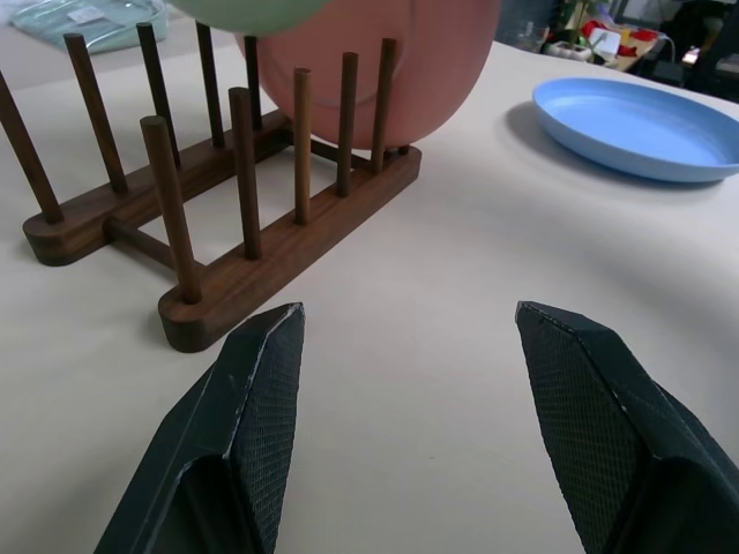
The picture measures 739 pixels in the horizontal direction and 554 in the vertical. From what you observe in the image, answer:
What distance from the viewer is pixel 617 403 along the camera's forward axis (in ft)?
0.21

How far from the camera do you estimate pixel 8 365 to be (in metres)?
0.18

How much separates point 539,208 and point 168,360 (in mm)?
253

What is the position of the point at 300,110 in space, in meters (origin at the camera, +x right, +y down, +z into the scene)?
(-0.031, -0.075, 0.201)

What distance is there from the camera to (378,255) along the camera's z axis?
26.3cm

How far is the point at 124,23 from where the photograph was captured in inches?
20.09

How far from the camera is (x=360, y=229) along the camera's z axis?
0.925 ft

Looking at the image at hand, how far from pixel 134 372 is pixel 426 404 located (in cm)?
12.2

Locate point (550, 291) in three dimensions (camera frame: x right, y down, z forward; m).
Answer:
(0.099, 0.007, 0.249)

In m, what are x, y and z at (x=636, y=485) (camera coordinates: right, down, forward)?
(0.036, 0.028, 0.061)

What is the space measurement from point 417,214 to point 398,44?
101mm

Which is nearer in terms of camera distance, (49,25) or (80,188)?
(80,188)

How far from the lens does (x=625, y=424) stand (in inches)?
2.45

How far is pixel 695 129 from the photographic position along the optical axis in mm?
434

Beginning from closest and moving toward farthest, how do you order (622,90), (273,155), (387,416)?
(387,416) → (273,155) → (622,90)

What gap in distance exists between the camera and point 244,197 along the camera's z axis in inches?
7.71

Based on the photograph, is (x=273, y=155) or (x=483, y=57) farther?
(x=273, y=155)

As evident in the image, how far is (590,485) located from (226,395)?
58mm

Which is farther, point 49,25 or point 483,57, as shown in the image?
point 49,25

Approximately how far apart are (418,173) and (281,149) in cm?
10.6

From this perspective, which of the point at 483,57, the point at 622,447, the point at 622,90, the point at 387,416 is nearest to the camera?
the point at 622,447

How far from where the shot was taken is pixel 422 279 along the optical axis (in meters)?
0.25

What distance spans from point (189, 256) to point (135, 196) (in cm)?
10.2
